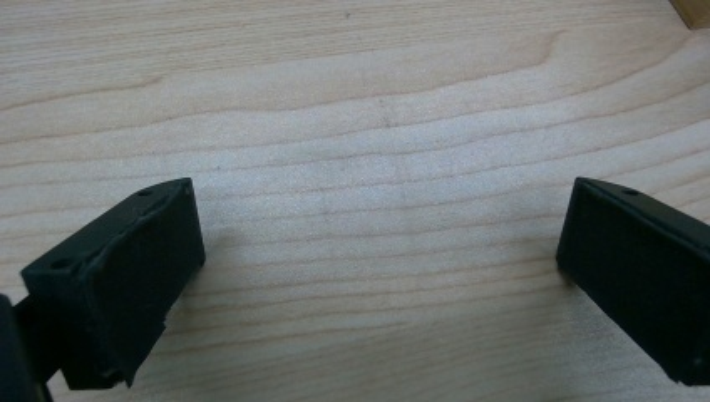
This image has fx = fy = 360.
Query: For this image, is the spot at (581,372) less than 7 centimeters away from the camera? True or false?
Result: false
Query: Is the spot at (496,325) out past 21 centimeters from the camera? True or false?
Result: false
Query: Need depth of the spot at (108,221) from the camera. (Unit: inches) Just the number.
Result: 2.5
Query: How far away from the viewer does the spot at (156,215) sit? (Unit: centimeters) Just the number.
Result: 6.8
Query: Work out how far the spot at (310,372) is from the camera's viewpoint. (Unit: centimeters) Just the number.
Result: 8.7
